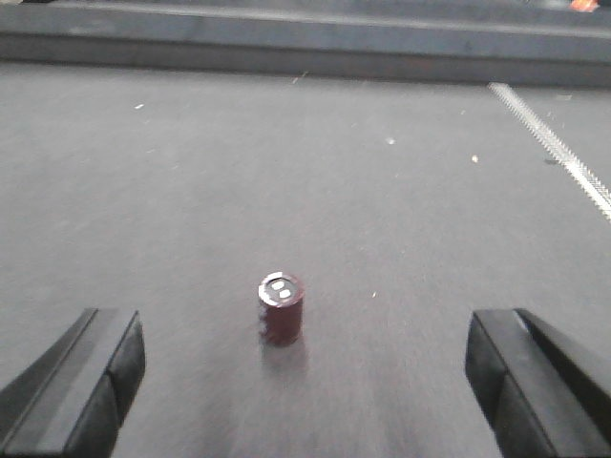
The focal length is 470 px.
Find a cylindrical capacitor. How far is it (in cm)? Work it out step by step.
Location: (281, 290)
Edges: (281, 272), (281, 344)
Span in the image = 344 - 272 = 72 px
Real span ≈ 5.0 cm
Distance = focal length * real span / span in the image = 470 * 5.0 / 72 = 32.6 cm
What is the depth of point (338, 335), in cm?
33.5
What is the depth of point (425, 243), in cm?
42.3
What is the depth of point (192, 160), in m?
0.503
